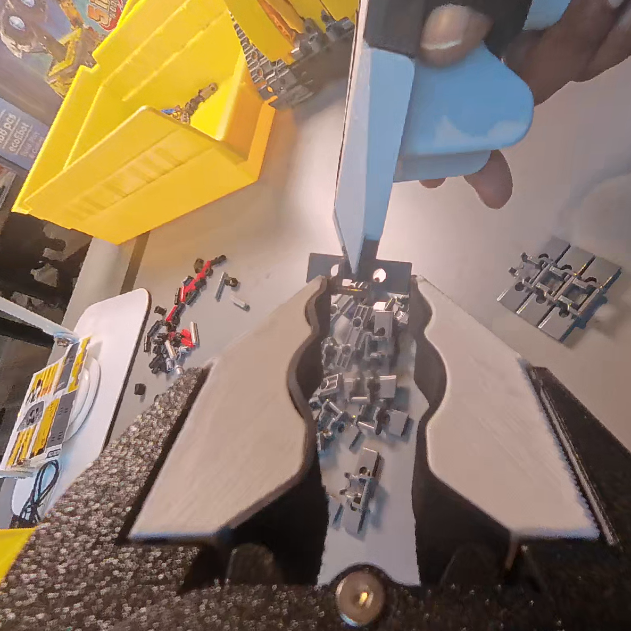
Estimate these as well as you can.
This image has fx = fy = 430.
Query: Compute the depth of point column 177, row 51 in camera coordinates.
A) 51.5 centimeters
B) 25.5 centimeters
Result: A) 51.5 centimeters
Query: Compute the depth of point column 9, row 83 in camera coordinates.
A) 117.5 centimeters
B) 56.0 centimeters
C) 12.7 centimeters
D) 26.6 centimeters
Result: B) 56.0 centimeters
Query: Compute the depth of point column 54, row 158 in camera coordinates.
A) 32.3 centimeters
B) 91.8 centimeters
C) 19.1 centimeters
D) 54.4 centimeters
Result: D) 54.4 centimeters
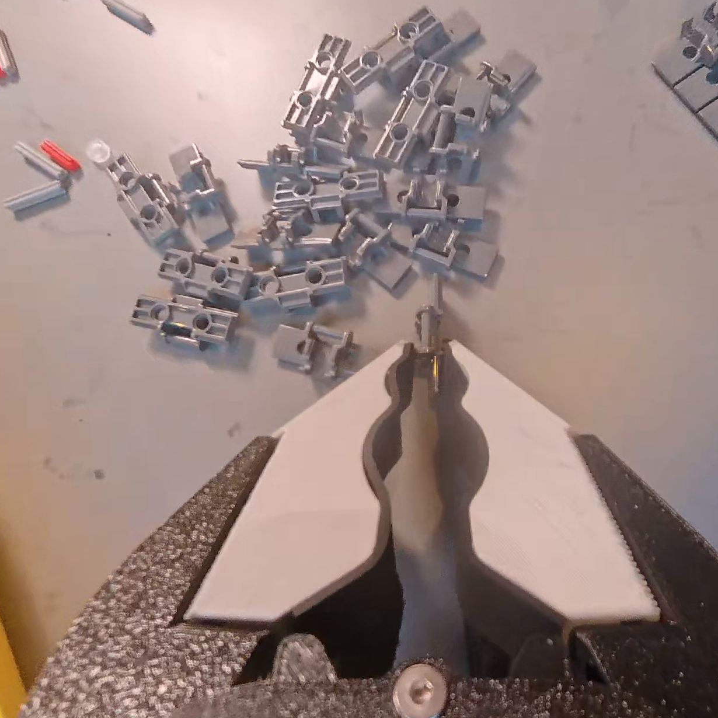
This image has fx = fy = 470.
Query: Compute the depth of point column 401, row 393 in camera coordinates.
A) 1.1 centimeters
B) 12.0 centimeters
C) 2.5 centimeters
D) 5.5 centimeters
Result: B) 12.0 centimeters
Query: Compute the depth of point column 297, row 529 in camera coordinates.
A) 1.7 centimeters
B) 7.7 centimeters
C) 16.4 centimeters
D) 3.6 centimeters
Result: B) 7.7 centimeters
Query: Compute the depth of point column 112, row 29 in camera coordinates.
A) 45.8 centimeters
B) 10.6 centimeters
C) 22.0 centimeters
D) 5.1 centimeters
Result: C) 22.0 centimeters
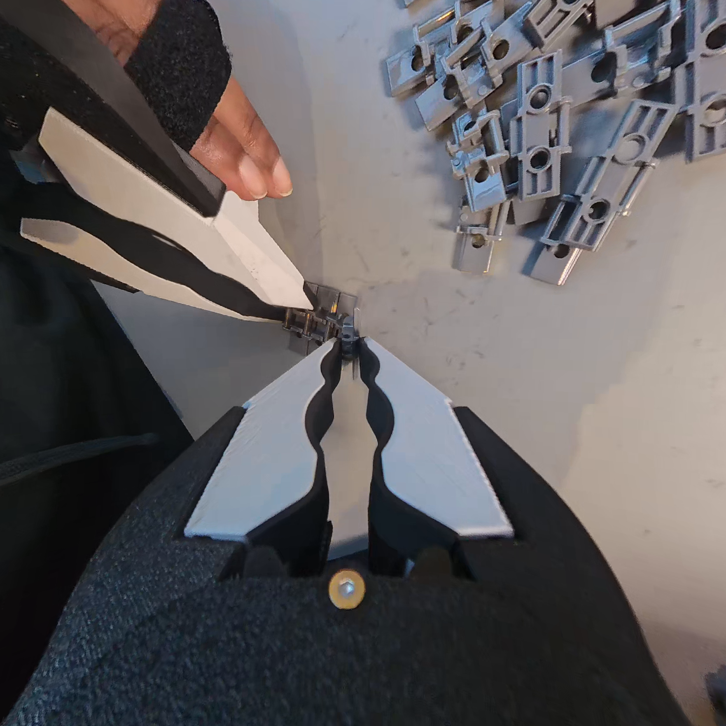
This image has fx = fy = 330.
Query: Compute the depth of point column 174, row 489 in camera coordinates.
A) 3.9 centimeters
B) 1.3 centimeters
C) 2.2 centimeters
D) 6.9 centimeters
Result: D) 6.9 centimeters
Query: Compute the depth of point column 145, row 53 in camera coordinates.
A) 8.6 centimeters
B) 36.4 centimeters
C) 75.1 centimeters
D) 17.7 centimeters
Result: A) 8.6 centimeters
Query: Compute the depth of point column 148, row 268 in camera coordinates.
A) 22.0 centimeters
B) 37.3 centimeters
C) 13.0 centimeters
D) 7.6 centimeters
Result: C) 13.0 centimeters
